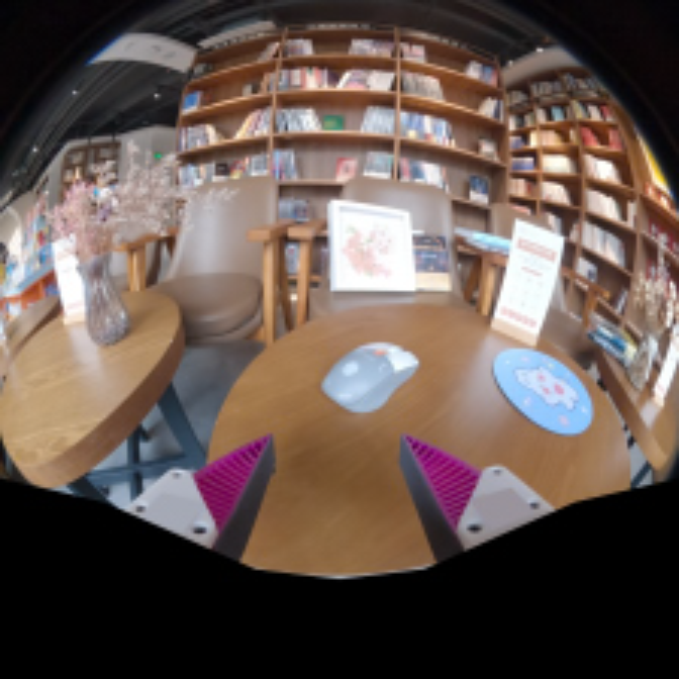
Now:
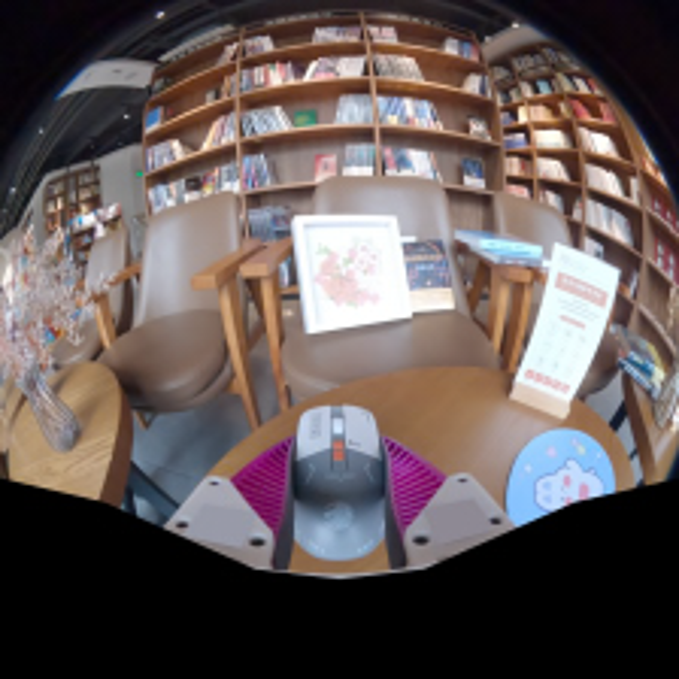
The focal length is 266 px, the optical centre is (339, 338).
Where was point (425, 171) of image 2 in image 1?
[436, 182]
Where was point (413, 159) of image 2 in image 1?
[426, 171]
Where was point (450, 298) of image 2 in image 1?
[447, 281]
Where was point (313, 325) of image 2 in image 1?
[338, 284]
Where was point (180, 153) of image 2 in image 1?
[213, 138]
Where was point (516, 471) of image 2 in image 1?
[498, 362]
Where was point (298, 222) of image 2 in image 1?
[334, 204]
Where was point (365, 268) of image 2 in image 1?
[381, 248]
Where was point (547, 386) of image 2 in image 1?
[518, 322]
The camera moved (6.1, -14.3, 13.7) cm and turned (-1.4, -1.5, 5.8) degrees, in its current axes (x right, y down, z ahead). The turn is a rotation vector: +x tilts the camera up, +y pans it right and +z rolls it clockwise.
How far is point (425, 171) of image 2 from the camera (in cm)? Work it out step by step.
Match in image 1: (436, 182)
Lens distortion: too large to triangulate
Depth by eye ≈ 134.4 cm
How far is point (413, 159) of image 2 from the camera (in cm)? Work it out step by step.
Match in image 1: (426, 171)
Lens distortion: too large to triangulate
Depth by eye ≈ 130.8 cm
